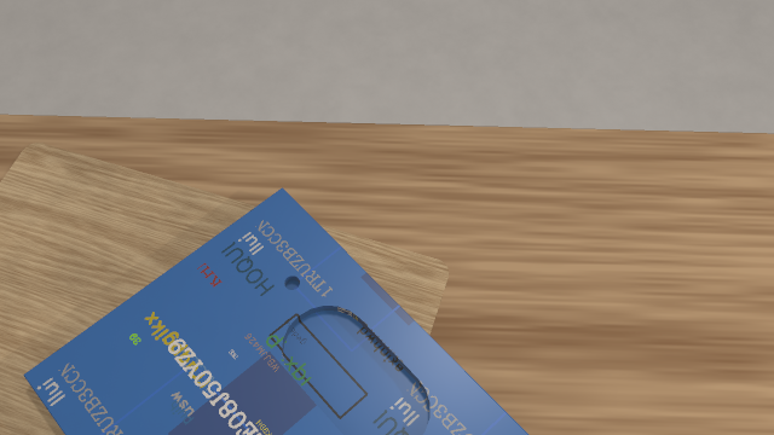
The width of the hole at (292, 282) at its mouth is 0.9 cm.
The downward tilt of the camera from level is 60°.
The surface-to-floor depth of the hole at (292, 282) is 0.6 cm.
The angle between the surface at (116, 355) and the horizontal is 0°.
